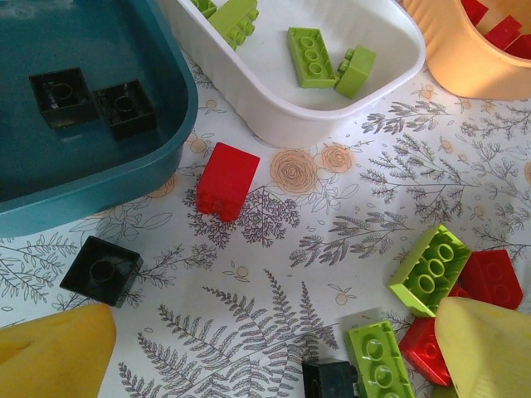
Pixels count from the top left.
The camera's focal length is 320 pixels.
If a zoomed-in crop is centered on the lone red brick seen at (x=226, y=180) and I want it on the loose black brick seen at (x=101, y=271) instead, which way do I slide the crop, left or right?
left
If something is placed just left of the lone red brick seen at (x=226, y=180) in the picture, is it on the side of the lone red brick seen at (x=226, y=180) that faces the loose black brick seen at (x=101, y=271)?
yes
